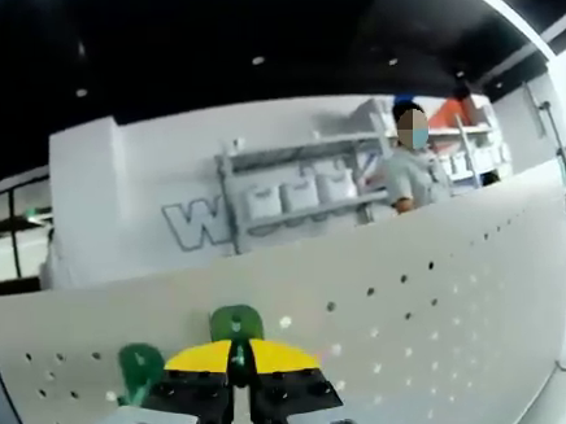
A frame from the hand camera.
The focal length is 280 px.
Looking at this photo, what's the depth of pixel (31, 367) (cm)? 9.0 centimetres
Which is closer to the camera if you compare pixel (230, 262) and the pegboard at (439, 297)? Pixel (230, 262)
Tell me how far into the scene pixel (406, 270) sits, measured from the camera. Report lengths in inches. 6.2 inches
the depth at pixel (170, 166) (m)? 2.503 metres
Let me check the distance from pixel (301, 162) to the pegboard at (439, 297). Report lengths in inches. 108.5 inches
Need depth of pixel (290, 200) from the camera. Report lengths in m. 2.144 metres
